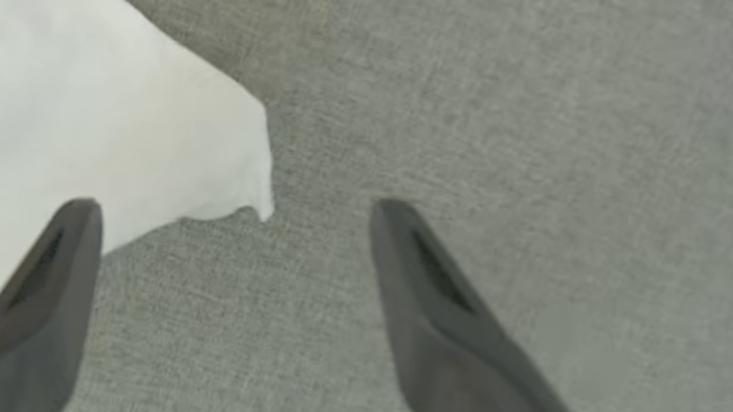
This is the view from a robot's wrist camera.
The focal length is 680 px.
Q: quick check: the spot at (513,387) or the spot at (244,342) closer to cam?
A: spot at (513,387)
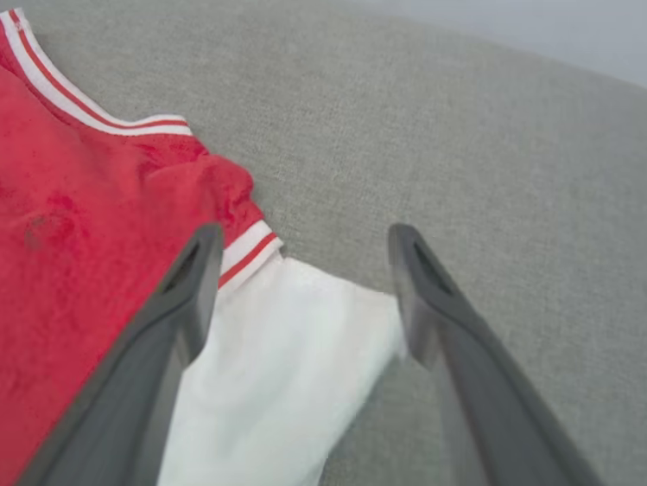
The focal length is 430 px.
Q: quick check: the spot at (452,362) or the spot at (189,197) closer to cam?
A: spot at (452,362)
